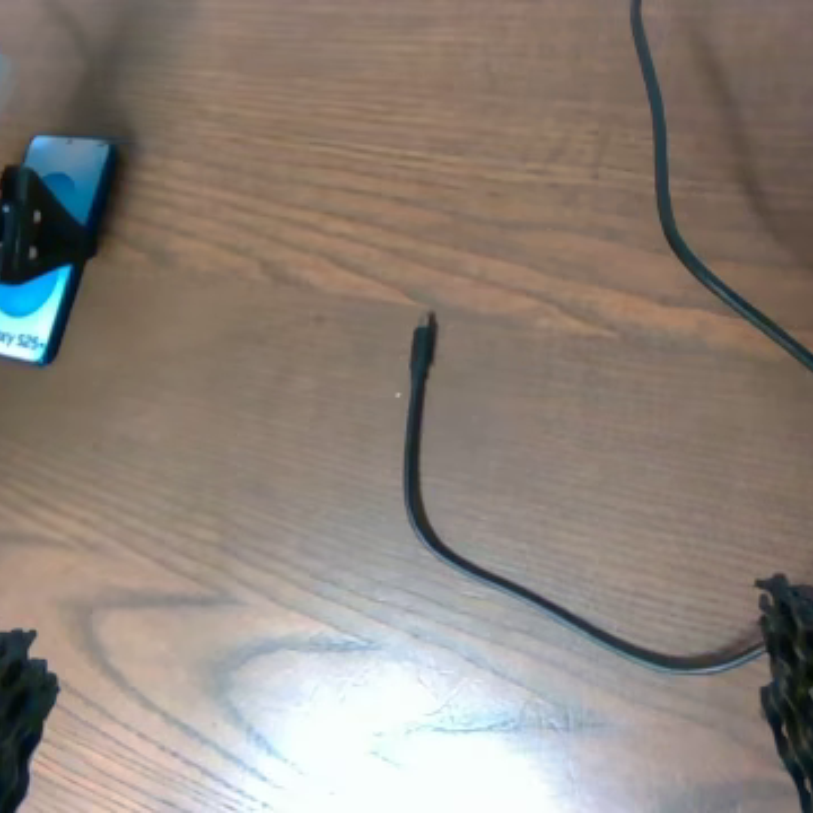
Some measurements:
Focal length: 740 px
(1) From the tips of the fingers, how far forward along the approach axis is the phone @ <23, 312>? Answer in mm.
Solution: 378
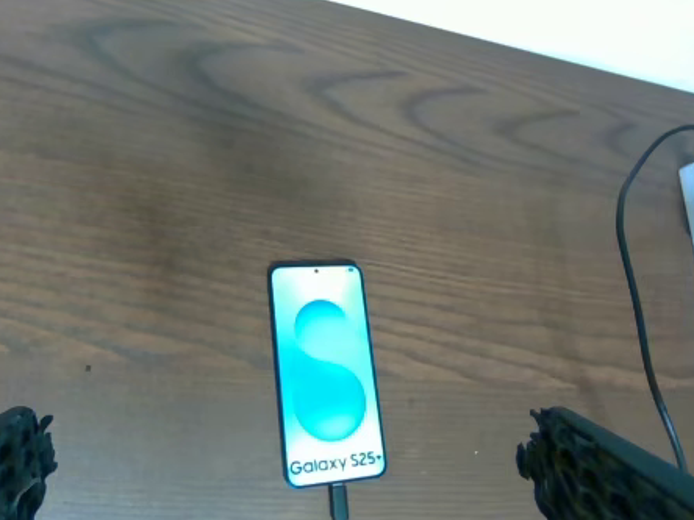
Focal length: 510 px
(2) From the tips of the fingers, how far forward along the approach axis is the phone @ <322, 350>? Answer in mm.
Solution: 235
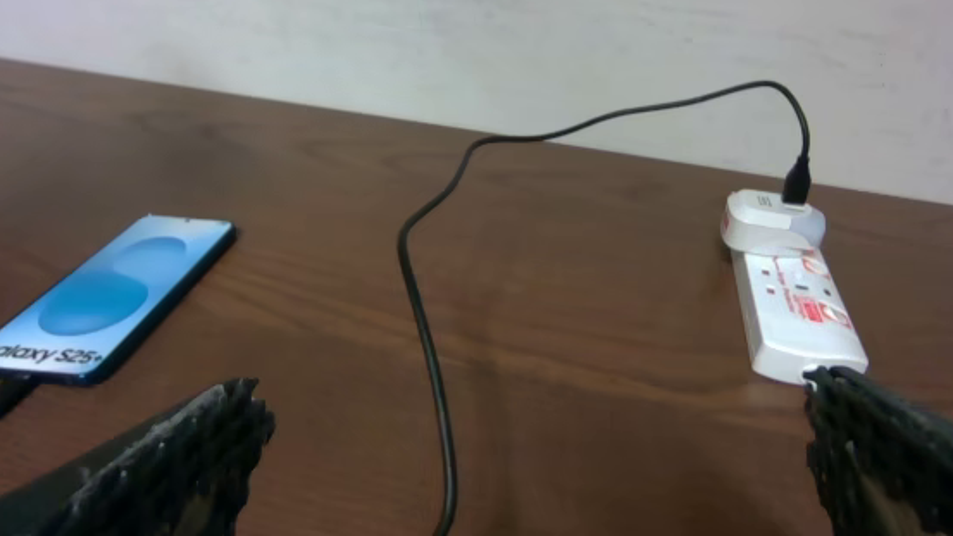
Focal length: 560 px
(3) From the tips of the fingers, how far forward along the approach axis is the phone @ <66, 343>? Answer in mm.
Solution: 179
